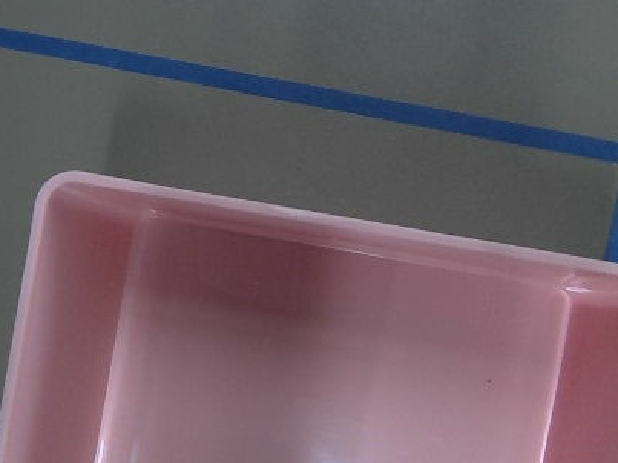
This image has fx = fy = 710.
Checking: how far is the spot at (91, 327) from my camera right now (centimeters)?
32.5

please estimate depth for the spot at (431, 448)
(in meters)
0.356

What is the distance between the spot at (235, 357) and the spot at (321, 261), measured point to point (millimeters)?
66

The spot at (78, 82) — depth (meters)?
0.370

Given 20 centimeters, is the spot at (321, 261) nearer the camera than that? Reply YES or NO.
NO

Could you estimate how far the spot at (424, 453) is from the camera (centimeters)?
35.6

